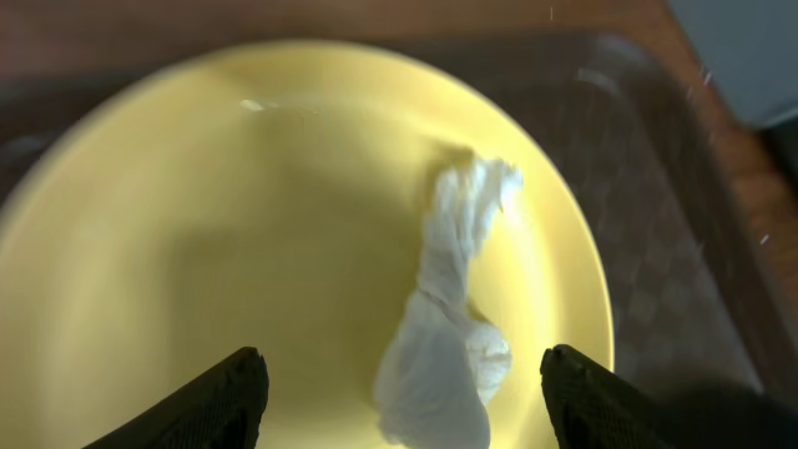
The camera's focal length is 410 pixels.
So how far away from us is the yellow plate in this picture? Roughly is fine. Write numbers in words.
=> fifteen centimetres
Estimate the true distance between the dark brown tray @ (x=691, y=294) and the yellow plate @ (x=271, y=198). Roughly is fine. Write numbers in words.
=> eighteen centimetres
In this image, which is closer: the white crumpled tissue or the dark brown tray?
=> the white crumpled tissue
